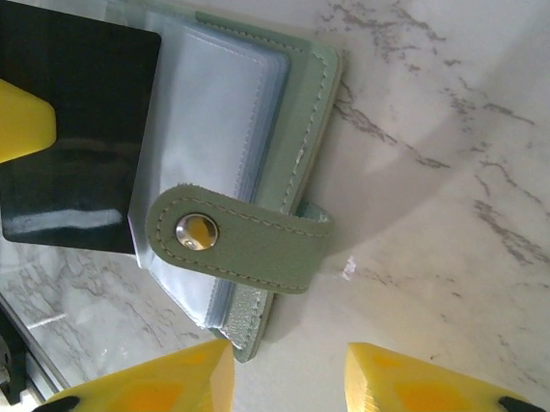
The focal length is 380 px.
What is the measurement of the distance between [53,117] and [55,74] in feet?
0.046

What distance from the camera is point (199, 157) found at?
0.125 meters

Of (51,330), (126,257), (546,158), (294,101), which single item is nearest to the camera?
(546,158)

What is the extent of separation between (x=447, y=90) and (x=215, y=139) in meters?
0.068

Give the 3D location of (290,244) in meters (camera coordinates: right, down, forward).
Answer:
(0.004, 0.010, 0.094)

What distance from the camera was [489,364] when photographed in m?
0.084

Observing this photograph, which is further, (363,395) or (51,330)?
(51,330)

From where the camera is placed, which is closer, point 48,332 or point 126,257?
point 126,257

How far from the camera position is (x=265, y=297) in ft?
0.400

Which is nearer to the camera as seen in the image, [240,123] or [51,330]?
[240,123]

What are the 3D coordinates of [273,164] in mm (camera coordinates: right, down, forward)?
(0, -12, 113)

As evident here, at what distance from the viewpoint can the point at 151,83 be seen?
0.134 meters

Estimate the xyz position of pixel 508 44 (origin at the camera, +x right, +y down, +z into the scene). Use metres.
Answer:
(0.046, -0.032, 0.073)

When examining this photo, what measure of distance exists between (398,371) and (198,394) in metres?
0.038

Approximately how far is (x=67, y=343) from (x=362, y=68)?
25.2 cm

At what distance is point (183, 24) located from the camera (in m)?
0.123

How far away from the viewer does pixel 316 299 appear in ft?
0.371

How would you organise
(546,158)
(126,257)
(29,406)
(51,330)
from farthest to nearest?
1. (29,406)
2. (51,330)
3. (126,257)
4. (546,158)

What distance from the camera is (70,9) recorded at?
0.176m

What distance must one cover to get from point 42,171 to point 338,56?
11.3 cm

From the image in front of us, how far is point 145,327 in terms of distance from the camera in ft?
0.592

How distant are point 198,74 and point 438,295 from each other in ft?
0.308

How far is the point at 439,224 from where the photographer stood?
8.7 cm
